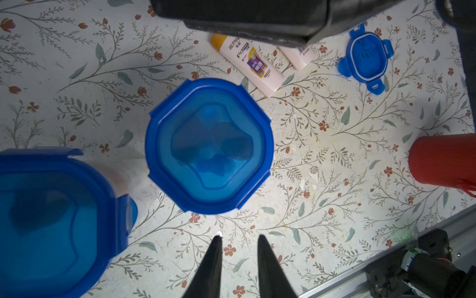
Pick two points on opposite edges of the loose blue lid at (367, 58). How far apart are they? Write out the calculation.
True size ≈ 9.0 cm
Endpoints: (356, 79), (380, 38)
Size in pixels = √((380 − 356)² + (79 − 38)²) = 48 px
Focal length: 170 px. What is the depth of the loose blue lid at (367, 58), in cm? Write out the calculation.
Distance = focal length × true size ÷ size in pixels = 170 × 9.0 ÷ 48 = 31.9 cm
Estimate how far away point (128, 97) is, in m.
0.23
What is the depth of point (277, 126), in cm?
27.5
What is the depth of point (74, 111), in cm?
21.7
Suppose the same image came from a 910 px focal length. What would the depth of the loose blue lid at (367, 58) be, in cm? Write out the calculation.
Distance = focal length × true size ÷ size in pixels = 910 × 9.0 ÷ 48 = 170.6 cm
